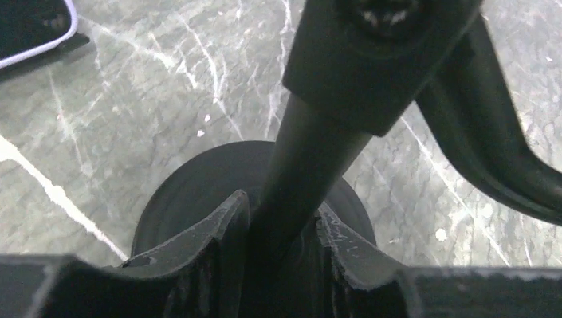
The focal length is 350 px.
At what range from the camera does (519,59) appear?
0.932 ft

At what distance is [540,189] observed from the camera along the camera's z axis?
6.8 cm

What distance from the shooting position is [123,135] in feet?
0.591

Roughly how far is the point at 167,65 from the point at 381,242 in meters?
0.159

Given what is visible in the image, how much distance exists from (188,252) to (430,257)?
14.5 centimetres

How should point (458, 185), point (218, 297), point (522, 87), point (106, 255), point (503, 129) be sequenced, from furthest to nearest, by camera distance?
point (522, 87)
point (458, 185)
point (106, 255)
point (218, 297)
point (503, 129)

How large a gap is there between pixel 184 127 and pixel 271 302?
0.101 meters

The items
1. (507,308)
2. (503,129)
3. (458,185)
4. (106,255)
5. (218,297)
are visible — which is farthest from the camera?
(458,185)

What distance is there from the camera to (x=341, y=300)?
0.072 meters

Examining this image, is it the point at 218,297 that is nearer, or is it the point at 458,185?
the point at 218,297

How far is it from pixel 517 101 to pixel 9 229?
1.071ft

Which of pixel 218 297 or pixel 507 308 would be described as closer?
pixel 507 308

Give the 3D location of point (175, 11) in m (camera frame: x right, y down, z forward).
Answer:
(-0.069, -0.097, 0.229)

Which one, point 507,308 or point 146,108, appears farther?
point 146,108

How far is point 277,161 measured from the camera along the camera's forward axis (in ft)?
0.275

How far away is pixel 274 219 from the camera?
4.06 inches

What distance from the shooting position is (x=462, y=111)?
0.202 ft

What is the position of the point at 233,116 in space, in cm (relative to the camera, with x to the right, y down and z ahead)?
(-2.7, -2.4, 19.9)

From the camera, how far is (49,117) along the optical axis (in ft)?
0.580

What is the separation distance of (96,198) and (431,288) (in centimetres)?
16.4

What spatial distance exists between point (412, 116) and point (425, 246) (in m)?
0.088

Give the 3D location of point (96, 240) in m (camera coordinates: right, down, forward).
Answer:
(-0.082, 0.036, 0.154)

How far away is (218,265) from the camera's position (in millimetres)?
102
